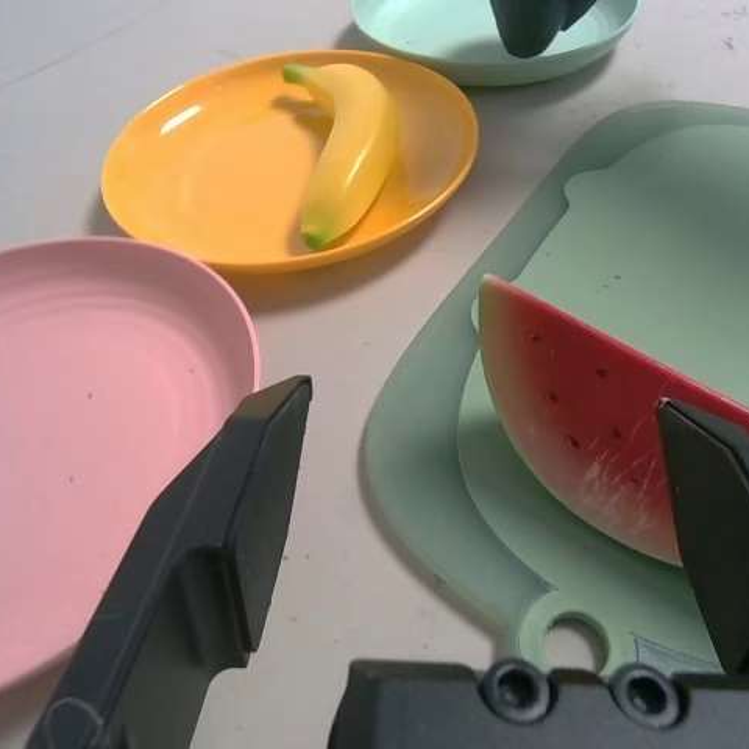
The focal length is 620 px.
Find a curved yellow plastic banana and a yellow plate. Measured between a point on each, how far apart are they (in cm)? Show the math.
Curved yellow plastic banana: at (348, 175), depth ~ 29.4 cm
Yellow plate: at (206, 172), depth ~ 34.1 cm
Difference across the image ~ 8.7 cm
Depth difference = 34.1 - 29.4 = 4.7 cm
Straight-line distance = sqrt(difference across the image**2 + depth difference**2) = sqrt(8.7**2 + 4.7**2) = 9.9 cm
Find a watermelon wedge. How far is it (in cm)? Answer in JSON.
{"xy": [575, 394], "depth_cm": 17.1}
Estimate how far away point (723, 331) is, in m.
0.25
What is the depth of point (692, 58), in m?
0.41
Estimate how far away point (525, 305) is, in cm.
17.0
